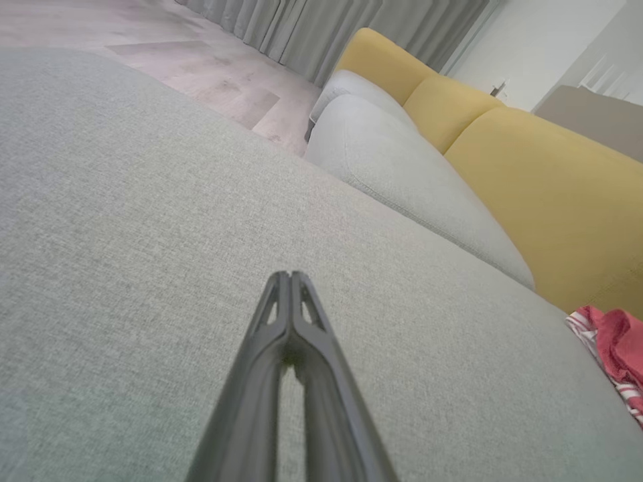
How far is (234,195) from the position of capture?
261 millimetres

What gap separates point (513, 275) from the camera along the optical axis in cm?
74.4

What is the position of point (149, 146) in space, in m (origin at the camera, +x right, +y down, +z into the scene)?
(-0.139, -0.076, 0.253)

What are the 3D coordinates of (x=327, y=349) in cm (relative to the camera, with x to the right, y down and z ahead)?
(0.1, 2.4, 7.2)

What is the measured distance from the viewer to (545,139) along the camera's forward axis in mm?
1110

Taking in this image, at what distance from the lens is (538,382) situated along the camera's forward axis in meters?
0.301

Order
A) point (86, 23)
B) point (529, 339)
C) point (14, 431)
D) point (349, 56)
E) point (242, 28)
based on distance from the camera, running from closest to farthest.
point (14, 431), point (529, 339), point (86, 23), point (349, 56), point (242, 28)

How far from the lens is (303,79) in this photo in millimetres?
3327

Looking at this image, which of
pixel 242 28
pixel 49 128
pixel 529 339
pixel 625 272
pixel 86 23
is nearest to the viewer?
pixel 49 128

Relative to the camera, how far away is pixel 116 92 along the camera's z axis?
304 millimetres

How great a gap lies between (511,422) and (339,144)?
27.53 inches

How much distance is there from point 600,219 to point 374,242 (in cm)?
74.3

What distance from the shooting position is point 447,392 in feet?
0.747

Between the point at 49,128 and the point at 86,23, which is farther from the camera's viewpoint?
the point at 86,23

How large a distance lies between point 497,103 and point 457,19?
211.8cm

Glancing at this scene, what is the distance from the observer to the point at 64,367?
0.119 m

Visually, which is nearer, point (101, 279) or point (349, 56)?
point (101, 279)

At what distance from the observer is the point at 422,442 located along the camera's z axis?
0.189 metres

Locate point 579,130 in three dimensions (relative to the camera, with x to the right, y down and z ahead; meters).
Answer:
(1.048, -0.451, 1.417)

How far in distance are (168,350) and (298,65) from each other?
3.711 meters

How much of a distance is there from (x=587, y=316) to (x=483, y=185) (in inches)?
33.32

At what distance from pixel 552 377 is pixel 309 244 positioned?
0.269 metres

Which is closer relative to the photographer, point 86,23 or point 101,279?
point 101,279
